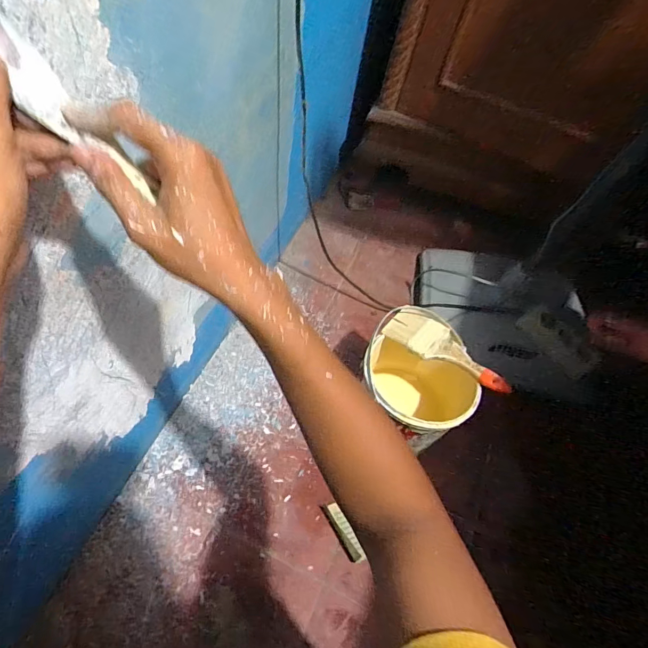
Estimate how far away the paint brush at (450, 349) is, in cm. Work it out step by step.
Edge pixels: (386, 319), (511, 390)
Actual size across the view ≈ 23.7 cm
Apparent size = √((511 - 386)² + (390 - 319)²) = 144 px
Focal length ≈ 410 px
Depth = focal length · actual size / apparent size = 410 · 23.7 / 144 = 67.5 cm
